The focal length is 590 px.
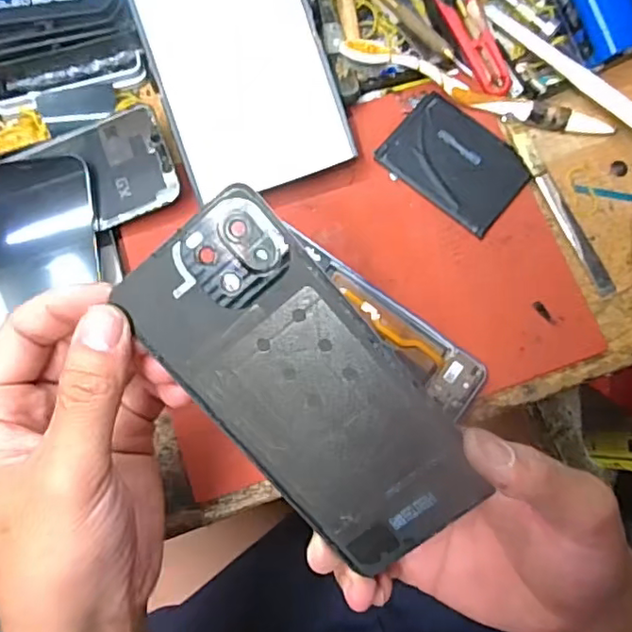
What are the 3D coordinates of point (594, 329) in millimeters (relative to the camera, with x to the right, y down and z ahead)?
(167, 8, 355)

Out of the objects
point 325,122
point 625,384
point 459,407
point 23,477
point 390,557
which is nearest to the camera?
point 23,477

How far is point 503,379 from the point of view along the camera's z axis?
1.135ft

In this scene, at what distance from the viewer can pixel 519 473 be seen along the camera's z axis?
22.2 centimetres

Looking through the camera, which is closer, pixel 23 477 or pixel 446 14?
pixel 23 477

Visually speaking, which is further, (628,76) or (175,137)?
(628,76)

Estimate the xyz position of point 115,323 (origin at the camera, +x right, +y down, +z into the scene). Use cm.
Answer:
(-7.4, 0.3, 22.0)

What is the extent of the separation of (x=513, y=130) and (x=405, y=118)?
0.069m

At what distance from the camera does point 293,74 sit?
0.375 metres

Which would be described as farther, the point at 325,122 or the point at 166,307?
the point at 325,122

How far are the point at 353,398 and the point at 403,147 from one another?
20.5cm

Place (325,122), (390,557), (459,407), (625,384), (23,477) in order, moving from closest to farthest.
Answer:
(23,477)
(390,557)
(459,407)
(325,122)
(625,384)

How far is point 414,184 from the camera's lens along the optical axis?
0.374 m

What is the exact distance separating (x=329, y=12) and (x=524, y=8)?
12.9 cm

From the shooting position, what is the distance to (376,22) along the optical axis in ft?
1.312

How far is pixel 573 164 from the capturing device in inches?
15.03

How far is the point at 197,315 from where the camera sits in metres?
0.225

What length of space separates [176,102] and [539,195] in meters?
0.234

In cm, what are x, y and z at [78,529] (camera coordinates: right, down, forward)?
(-8.2, 7.4, 20.5)

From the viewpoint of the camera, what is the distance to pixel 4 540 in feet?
0.687

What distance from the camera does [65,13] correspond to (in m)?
0.356

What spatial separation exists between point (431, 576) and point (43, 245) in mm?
277

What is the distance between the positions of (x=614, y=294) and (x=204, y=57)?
0.967ft
